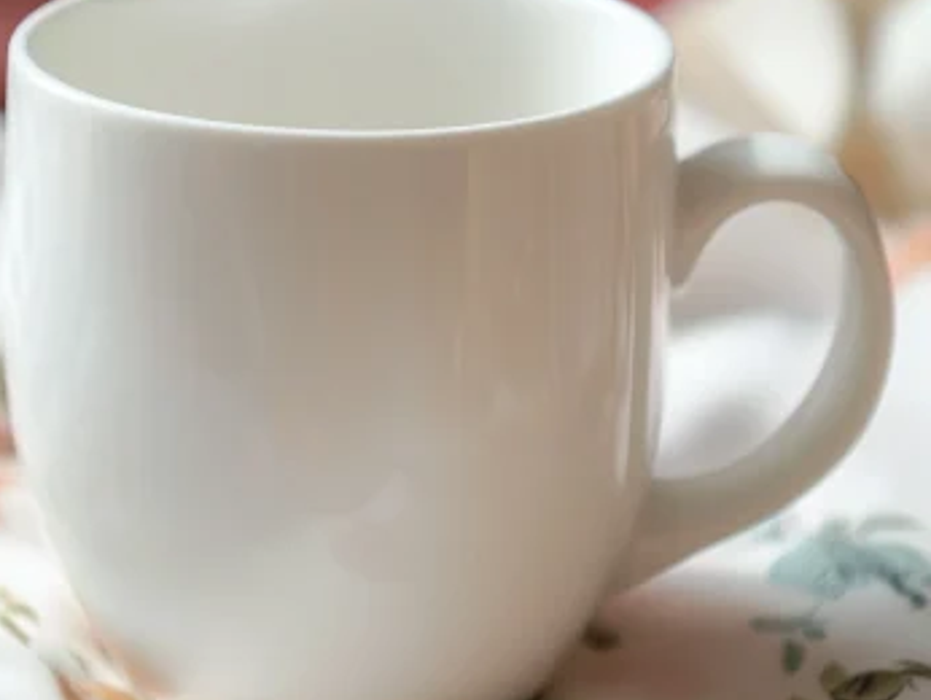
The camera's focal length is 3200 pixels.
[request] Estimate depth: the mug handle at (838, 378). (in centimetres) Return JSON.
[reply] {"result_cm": 43.7}
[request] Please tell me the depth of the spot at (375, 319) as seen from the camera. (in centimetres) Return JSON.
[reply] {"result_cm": 39.2}
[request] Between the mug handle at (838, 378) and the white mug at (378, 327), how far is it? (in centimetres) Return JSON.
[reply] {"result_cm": 7.8}
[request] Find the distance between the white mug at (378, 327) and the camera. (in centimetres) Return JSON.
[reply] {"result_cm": 39.2}
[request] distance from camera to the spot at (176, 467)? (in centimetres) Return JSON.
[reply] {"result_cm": 40.1}
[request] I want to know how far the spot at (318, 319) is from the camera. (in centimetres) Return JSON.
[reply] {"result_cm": 39.1}
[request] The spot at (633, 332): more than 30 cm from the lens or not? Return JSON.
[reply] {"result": true}
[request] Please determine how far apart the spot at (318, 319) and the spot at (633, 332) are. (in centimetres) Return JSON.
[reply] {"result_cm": 4.6}
